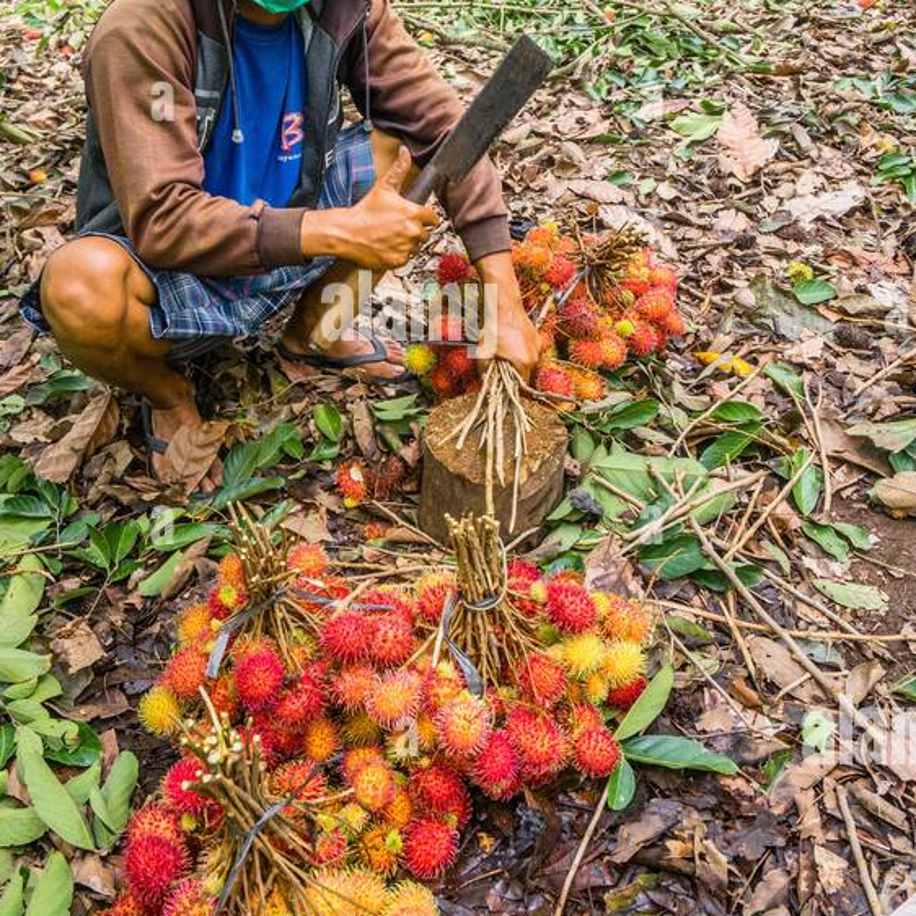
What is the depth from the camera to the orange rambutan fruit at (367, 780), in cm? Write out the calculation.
Opposite edges: (372, 746), (372, 814)
Physical span across the line of sight ≈ 8.8 cm
Span in the image = 814 − 746 = 68 px
Focal length ≈ 970 px
Distance = focal length × physical span ÷ span in the image = 970 × 8.8 ÷ 68 = 125.5 cm
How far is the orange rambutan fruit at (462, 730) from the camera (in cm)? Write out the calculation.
Opposite edges: (462, 691), (462, 769)
Physical span across the line of sight ≈ 10.2 cm
Span in the image = 769 − 691 = 78 px
Distance = focal length × physical span ÷ span in the image = 970 × 10.2 ÷ 78 = 126.8 cm
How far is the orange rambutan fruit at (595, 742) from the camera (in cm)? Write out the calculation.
Opposite edges: (590, 706), (597, 779)
Physical span across the line of sight ≈ 10.1 cm
Span in the image = √((597 − 590)² + (779 − 706)²) = 73 px
Distance = focal length × physical span ÷ span in the image = 970 × 10.1 ÷ 73 = 134.2 cm
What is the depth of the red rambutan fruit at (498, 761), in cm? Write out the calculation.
Opposite edges: (494, 729), (494, 801)
Physical span across the line of sight ≈ 9.5 cm
Span in the image = 801 − 729 = 72 px
Distance = focal length × physical span ÷ span in the image = 970 × 9.5 ÷ 72 = 128.0 cm
